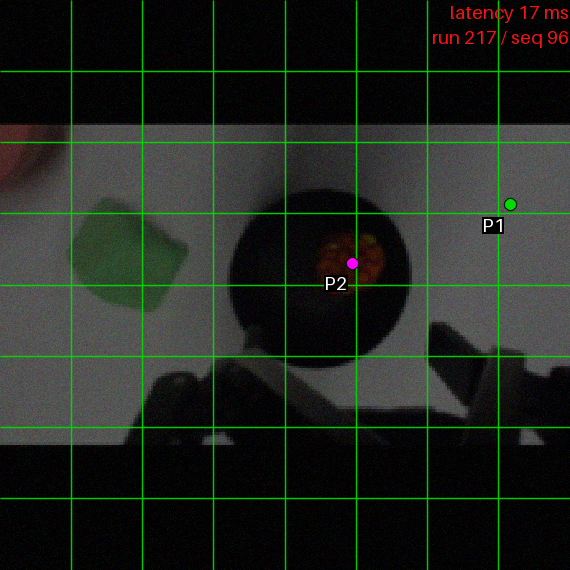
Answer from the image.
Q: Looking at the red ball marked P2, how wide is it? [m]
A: In reality, the red ball marked P2 is 0.068m wide.
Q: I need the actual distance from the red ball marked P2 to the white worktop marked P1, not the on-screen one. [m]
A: Measured point to point, the red ball marked P2 and the white worktop marked P1 are 0.212m apart.
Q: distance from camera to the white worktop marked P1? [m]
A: From where the picture was taken, the white worktop marked P1 is about 0.355m away.
